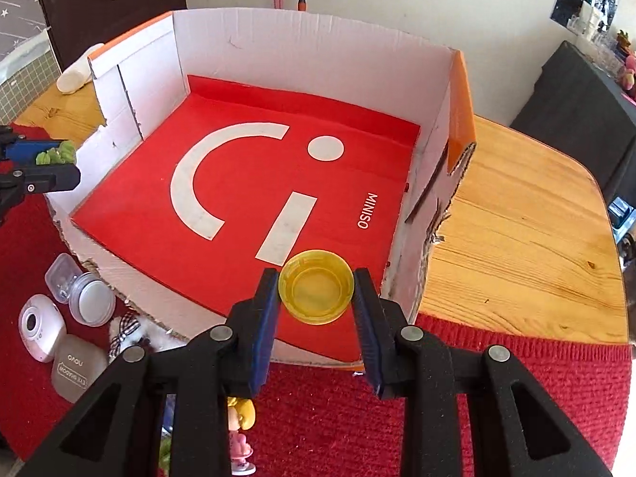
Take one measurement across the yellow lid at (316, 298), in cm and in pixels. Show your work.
Physical size ≈ 3.1 cm
Edges: (316, 249), (316, 325)
Size in pixels = 325 - 249 = 76 px
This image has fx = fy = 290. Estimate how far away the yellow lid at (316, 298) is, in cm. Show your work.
Distance = focal length * physical size / size in pixels = 290 * 3.1 / 76 = 11.8 cm
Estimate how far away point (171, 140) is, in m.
0.249
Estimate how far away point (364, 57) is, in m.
0.204
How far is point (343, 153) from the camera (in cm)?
23.4
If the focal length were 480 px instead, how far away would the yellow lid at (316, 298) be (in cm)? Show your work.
Distance = focal length * physical size / size in pixels = 480 * 3.1 / 76 = 19.6 cm
